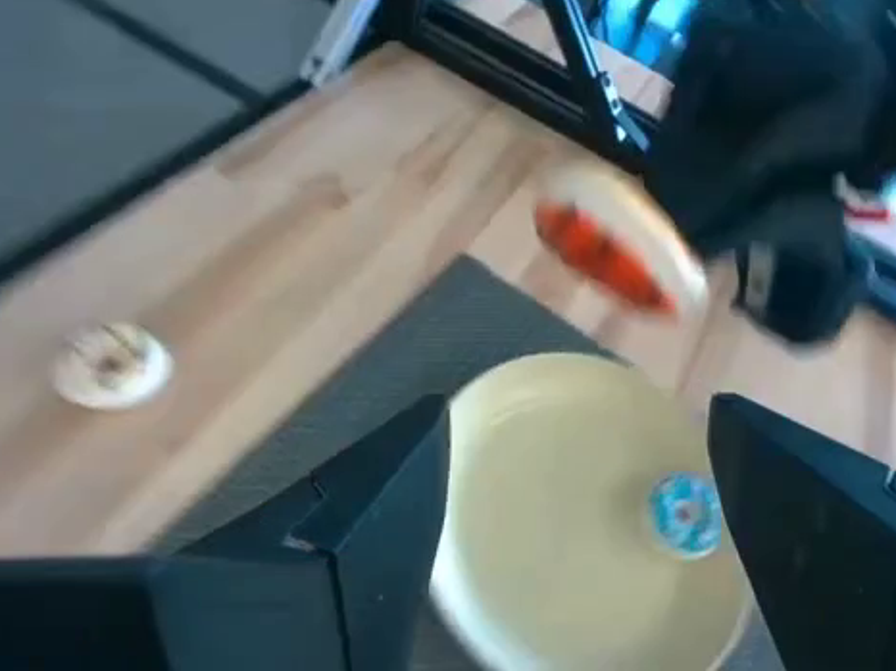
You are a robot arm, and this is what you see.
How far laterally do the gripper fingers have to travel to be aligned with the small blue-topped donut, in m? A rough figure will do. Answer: 0.08 meters right
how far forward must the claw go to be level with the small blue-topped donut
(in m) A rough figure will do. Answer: 0.21 meters
